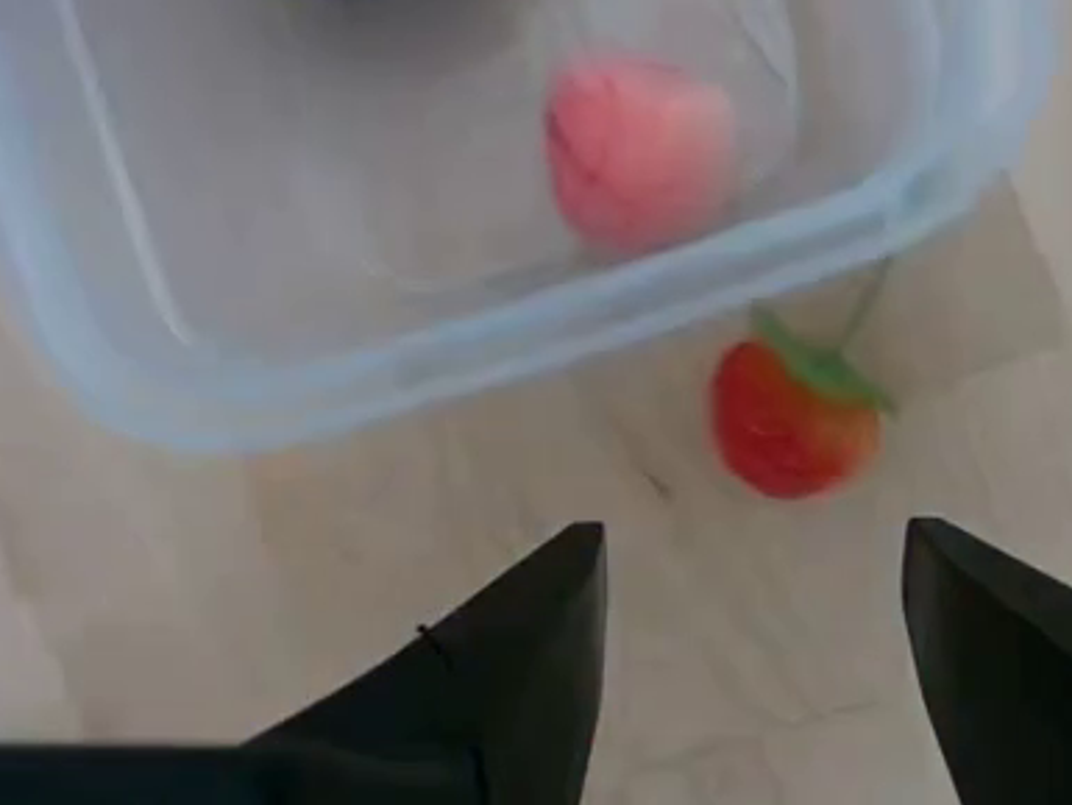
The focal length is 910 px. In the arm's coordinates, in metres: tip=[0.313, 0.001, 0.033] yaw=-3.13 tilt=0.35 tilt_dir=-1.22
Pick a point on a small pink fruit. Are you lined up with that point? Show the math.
Small pink fruit: pixel (641, 123)
Spot straight below the gripper: (760, 508)
Gap right in the image ~ -0.015 m
Gap up in the image ~ 0.055 m
Image right, in the arm's axes = (cos(yaw), sin(yaw)) = (cos(-3.13), sin(-3.13)) = (-1.000, -0.012)
Image up, in the arm's axes = (-sin(yaw), cos(yaw)) = (0.012, -1.000)
Move = gap right * image right + gap up * image up = -0.015 * (-1.000, -0.012) + 0.055 * (0.012, -1.000) = (0.016, -0.055) m
Goal = tip + move = (0.313, 0.001) + (0.016, -0.055) = (0.329, -0.054) m
Distance to move = sqrt(0.016**2 + (-0.055)**2) = 0.057 m
Lined up (within 0.02 m)? 0.057 >= 0.02, so no
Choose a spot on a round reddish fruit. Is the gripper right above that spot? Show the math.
Round reddish fruit: pixel (794, 435)
Spot straight below the gripper: (760, 508)
Gap right in the image ~ 0.005 m
Gap up in the image ~ 0.013 m
Image right, in the arm's axes = (cos(yaw), sin(yaw)) = (cos(-3.13), sin(-3.13)) = (-1.000, -0.012)
Image up, in the arm's axes = (-sin(yaw), cos(yaw)) = (0.012, -1.000)
Move = gap right * image right + gap up * image up = 0.005 * (-1.000, -0.012) + 0.013 * (0.012, -1.000) = (-0.005, -0.013) m
Goal = tip + move = (0.313, 0.001) + (-0.005, -0.013) = (0.308, -0.012) m
Distance to move = sqrt((-0.005)**2 + (-0.013)**2) = 0.014 m
Lined up (within 0.02 m)? 0.014 < 0.02, so yes
